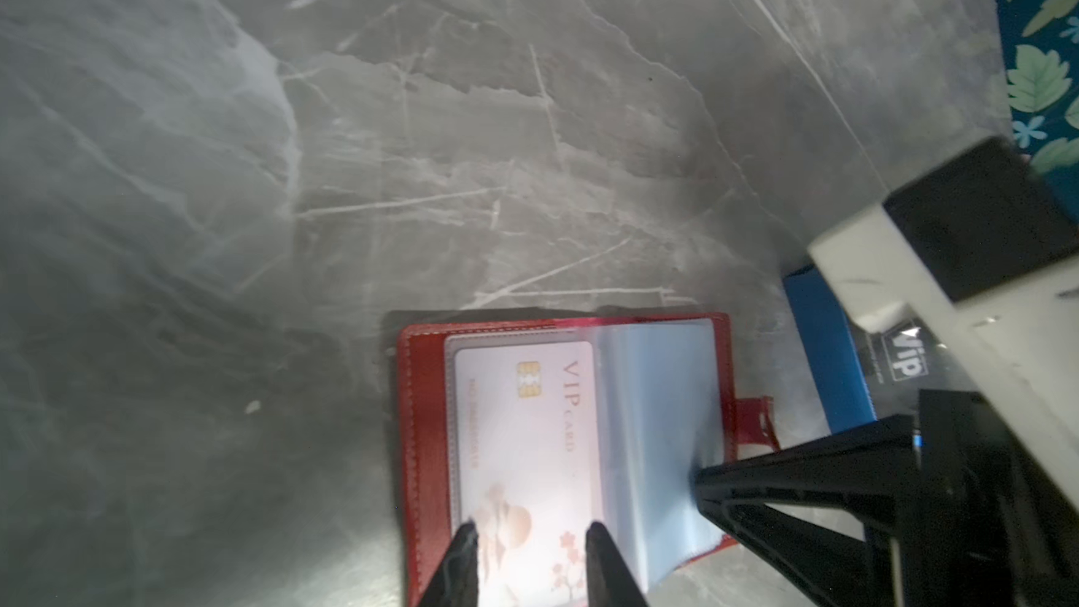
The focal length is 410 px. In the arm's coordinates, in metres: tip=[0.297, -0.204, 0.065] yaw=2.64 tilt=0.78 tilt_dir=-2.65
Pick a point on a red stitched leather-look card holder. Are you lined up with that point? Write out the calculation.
Red stitched leather-look card holder: pixel (424, 450)
Where the gripper would land if lowered vertically: (473, 491)
Gap right in the image ≈ -0.017 m
Gap up in the image ≈ 0.014 m
Image right, in the arm's axes = (cos(yaw), sin(yaw)) = (cos(2.64), sin(2.64)) = (-0.877, 0.481)
Image up, in the arm's axes = (-sin(yaw), cos(yaw)) = (-0.481, -0.877)
Move = gap right × image right + gap up × image up = -0.017 × (-0.877, 0.481) + 0.014 × (-0.481, -0.877) = (0.008, -0.020) m
Goal = tip + move = (0.297, -0.204) + (0.008, -0.020) = (0.305, -0.224) m
Distance to move = √(0.008² + (-0.020)²) = 0.022 m
Lined up (within 0.02 m)? 0.022 ≥ 0.02, so no
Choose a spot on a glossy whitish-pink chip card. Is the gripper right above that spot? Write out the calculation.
Glossy whitish-pink chip card: pixel (522, 438)
Where the gripper would land if lowered vertically: (473, 491)
Gap right in the image ≈ 0.018 m
Gap up in the image ≈ 0.015 m
Image right, in the arm's axes = (cos(yaw), sin(yaw)) = (cos(2.64), sin(2.64)) = (-0.877, 0.481)
Image up, in the arm's axes = (-sin(yaw), cos(yaw)) = (-0.481, -0.877)
Move = gap right × image right + gap up × image up = 0.018 × (-0.877, 0.481) + 0.015 × (-0.481, -0.877) = (-0.023, -0.004) m
Goal = tip + move = (0.297, -0.204) + (-0.023, -0.004) = (0.274, -0.208) m
Distance to move = √((-0.023)² + (-0.004)²) = 0.023 m
Lined up (within 0.02 m)? 0.023 ≥ 0.02, so no
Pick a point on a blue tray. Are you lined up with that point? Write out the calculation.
Blue tray: pixel (826, 349)
Where the gripper would land if lowered vertically: (473, 491)
Gap right in the image ≈ 0.201 m
Gap up in the image ≈ 0.051 m
Image right, in the arm's axes = (cos(yaw), sin(yaw)) = (cos(2.64), sin(2.64)) = (-0.877, 0.481)
Image up, in the arm's axes = (-sin(yaw), cos(yaw)) = (-0.481, -0.877)
Move = gap right × image right + gap up × image up = 0.201 × (-0.877, 0.481) + 0.051 × (-0.481, -0.877) = (-0.201, 0.052) m
Goal = tip + move = (0.297, -0.204) + (-0.201, 0.052) = (0.096, -0.152) m
Distance to move = √((-0.201)² + 0.052²) = 0.208 m
Lined up (within 0.02 m)? 0.208 ≥ 0.02, so no
